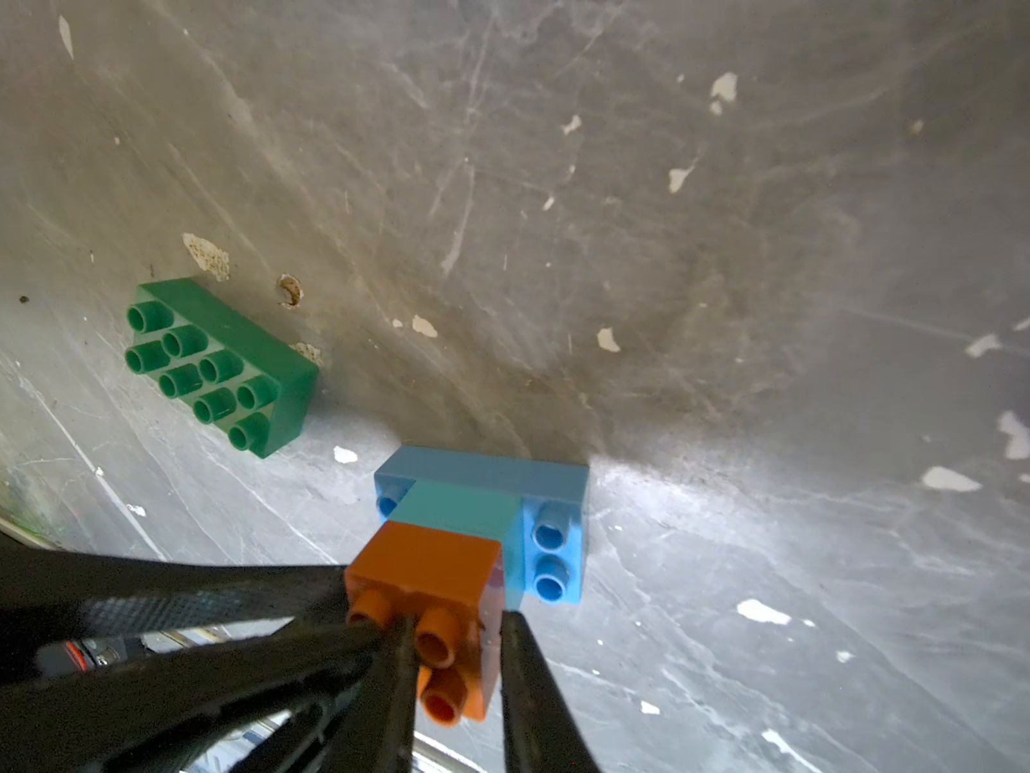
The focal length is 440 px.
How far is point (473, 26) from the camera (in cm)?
9.3
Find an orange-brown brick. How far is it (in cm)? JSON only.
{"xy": [421, 572], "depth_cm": 8.9}
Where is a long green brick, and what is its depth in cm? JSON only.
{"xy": [215, 363], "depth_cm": 13.0}
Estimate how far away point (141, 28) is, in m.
0.118
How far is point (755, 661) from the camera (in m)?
0.120
